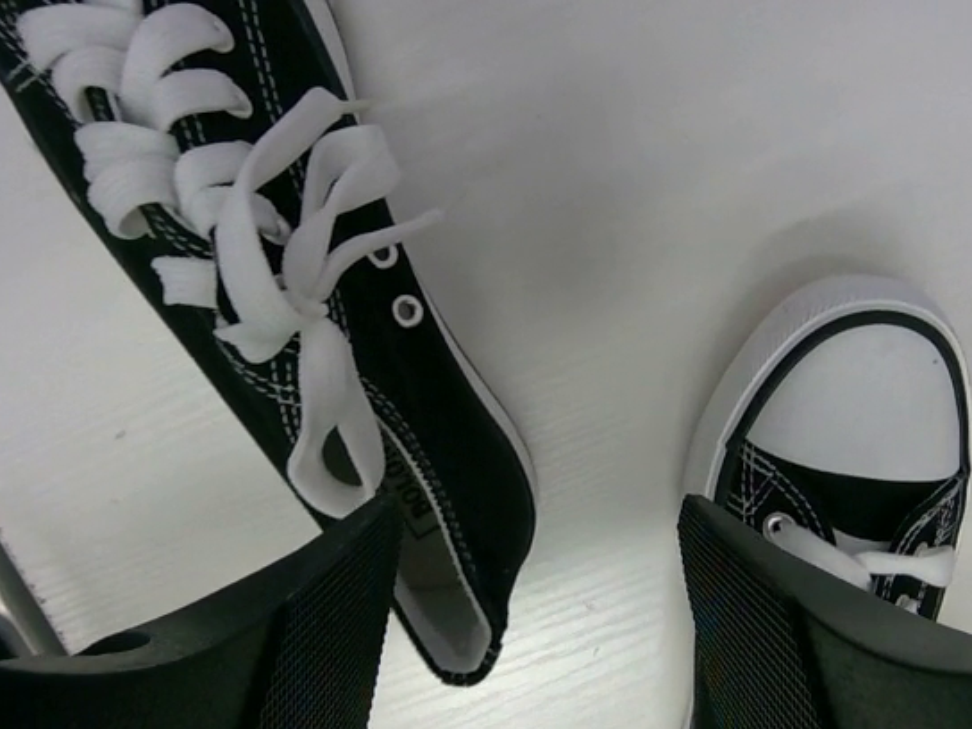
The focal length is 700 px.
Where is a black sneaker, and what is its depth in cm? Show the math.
Position in the image: (831, 442)
Endpoints: (732, 365), (968, 476)
Apparent span = sqrt((968 - 732)^2 + (476 - 365)^2) = 261 px
Real span ≈ 7.9 cm
Distance = focal length * real span / apparent span = 700 * 7.9 / 261 = 21.2 cm
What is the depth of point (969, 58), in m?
0.217
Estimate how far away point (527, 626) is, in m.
0.249
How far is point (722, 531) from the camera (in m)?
0.125
